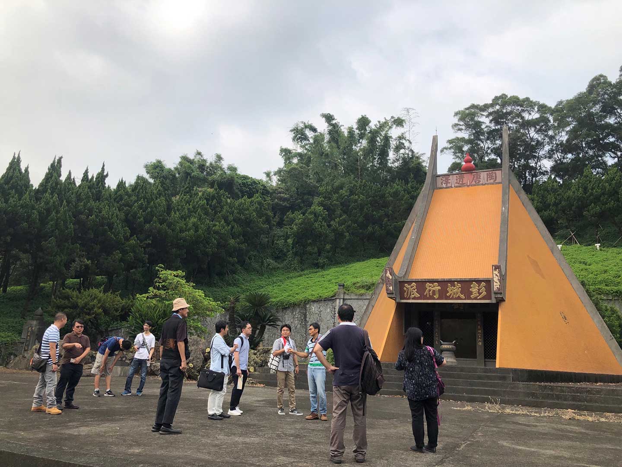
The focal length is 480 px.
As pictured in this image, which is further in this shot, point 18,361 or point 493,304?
point 18,361

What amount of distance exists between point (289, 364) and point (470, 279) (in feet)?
24.9

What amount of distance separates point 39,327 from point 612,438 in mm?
21156

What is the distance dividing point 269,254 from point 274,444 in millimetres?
36291

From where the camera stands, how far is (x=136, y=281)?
30.0 m

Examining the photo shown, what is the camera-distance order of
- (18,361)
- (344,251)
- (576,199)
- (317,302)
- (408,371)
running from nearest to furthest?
(408,371), (18,361), (317,302), (576,199), (344,251)

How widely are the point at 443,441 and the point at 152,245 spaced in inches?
1085

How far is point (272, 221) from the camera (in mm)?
42531

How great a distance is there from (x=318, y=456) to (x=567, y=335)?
1109 cm

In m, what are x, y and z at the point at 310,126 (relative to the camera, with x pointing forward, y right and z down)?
(57.25, -0.08, -12.74)

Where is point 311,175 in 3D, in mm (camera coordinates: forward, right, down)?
(50031, 67, -6028)

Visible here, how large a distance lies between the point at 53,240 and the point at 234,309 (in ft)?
31.9

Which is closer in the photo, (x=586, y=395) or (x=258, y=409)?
(x=258, y=409)

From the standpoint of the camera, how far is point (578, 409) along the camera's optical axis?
378 inches

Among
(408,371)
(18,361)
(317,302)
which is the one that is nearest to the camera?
(408,371)

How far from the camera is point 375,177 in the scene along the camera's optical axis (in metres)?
47.3

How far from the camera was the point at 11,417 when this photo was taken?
6.07 metres

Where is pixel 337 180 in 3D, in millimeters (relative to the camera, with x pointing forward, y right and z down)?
(45750, 2520, -5061)

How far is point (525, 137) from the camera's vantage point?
149ft

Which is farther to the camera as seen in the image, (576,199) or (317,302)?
(576,199)

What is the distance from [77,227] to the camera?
26.9m

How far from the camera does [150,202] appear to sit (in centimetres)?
3153

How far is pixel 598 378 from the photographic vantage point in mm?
12406
